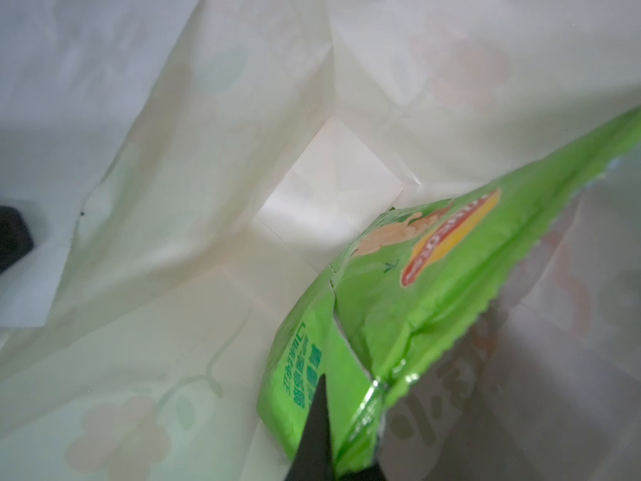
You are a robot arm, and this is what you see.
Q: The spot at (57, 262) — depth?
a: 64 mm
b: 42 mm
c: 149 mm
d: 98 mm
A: d
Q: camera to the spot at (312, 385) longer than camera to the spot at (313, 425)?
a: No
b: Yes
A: b
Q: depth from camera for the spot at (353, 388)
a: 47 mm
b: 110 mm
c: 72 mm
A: c
